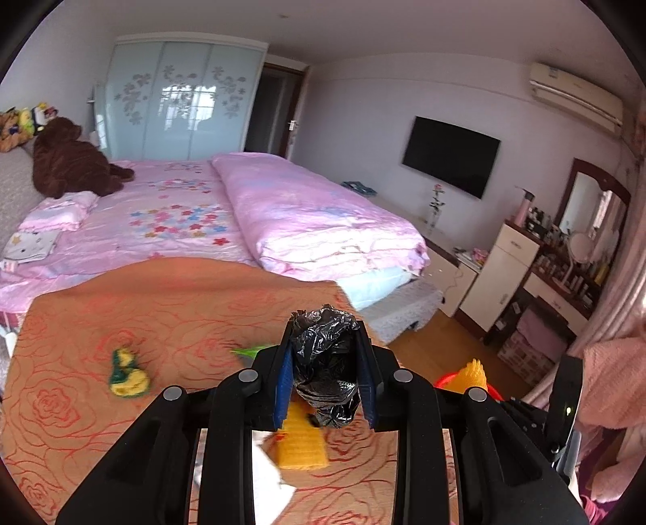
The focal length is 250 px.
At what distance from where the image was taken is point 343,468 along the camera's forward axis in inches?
7.88

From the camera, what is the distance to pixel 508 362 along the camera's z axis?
1234mm

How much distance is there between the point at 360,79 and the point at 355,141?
916 millimetres

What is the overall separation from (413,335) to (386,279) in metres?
0.537

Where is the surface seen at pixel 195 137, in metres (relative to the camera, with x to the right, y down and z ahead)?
(-1.754, -1.822, 2.757)

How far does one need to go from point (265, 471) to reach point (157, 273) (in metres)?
0.394

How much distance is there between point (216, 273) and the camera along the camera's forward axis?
1.454ft

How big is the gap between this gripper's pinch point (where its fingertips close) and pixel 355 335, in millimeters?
26

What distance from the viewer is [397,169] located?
2330 millimetres

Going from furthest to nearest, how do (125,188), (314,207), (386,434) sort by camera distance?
1. (125,188)
2. (314,207)
3. (386,434)

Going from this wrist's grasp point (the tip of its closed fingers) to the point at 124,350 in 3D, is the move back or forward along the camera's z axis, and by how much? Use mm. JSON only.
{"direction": "forward", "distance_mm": 72}

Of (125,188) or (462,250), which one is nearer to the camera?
(125,188)

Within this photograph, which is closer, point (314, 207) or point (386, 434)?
point (386, 434)

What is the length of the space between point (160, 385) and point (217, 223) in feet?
2.618

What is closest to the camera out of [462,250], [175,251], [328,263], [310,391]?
[310,391]

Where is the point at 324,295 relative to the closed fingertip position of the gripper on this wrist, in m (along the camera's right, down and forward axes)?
(0.002, 0.013, 0.336)

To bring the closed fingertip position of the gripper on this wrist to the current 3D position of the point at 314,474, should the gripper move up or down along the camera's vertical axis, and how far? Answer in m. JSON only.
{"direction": "down", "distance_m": 0.172}

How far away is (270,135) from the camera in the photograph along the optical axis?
140.07 inches

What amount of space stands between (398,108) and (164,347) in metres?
2.811

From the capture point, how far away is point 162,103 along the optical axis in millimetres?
2220

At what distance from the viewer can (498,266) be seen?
4.197 ft

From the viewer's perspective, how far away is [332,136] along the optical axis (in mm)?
3119

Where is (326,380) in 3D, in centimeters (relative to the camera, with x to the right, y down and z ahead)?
(0.1, 5.0, 10.4)

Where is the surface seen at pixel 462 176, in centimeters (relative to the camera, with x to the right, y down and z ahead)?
(115.3, -76.6, 172.7)

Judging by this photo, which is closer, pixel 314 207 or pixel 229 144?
pixel 314 207

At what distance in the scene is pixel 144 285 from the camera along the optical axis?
34.8 cm

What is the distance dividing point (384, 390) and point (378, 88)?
10.406 ft
